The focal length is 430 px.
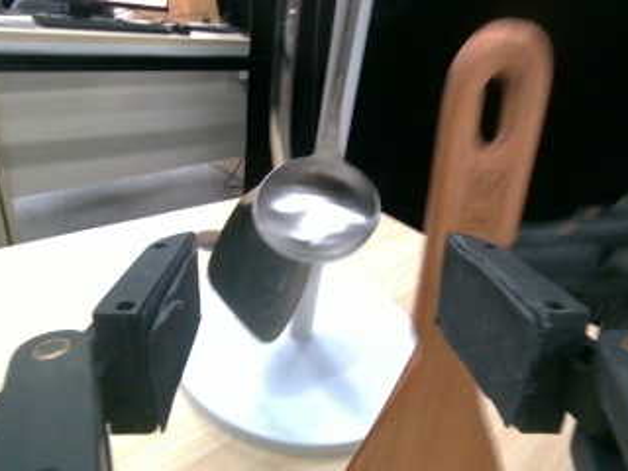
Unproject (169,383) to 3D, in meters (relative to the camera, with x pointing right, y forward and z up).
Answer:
(-0.026, 0.073, -0.026)

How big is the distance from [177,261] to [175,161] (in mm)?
1697

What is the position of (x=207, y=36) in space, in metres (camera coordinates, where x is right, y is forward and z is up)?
(-0.400, 1.556, 0.743)

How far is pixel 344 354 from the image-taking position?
1.134 ft

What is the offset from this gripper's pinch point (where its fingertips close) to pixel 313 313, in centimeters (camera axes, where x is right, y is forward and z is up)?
(-0.2, 22.8, -5.4)

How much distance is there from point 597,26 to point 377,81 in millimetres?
445

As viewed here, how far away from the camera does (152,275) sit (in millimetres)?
72

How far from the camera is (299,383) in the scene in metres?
0.313

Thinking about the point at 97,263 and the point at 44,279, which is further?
the point at 97,263

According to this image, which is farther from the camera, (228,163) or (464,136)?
(228,163)

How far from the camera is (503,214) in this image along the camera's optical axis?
129mm

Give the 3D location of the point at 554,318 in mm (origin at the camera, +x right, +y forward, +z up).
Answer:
(37, 69, -13)

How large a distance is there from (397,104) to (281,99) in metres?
0.865

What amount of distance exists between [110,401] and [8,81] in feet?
4.743

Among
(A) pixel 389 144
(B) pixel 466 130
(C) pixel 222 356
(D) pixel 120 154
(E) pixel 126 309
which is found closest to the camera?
(E) pixel 126 309

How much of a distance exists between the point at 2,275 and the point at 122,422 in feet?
1.318

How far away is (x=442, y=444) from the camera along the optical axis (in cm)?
16.3

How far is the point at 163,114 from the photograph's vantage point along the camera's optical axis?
5.058ft

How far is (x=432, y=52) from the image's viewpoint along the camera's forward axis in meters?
0.956

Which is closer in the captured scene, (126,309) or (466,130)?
(126,309)

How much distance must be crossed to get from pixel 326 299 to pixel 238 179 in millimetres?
2004

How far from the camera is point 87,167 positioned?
1418 mm

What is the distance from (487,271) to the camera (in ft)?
0.274

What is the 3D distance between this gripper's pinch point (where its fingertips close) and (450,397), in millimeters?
80

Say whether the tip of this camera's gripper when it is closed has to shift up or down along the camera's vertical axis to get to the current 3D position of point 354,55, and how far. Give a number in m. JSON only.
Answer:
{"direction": "up", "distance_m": 0.110}

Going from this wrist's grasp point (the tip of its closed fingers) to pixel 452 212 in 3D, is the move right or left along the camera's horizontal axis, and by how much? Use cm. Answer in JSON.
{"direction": "right", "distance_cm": 4.1}

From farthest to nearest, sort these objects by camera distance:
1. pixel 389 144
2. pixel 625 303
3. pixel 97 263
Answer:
pixel 389 144 → pixel 97 263 → pixel 625 303
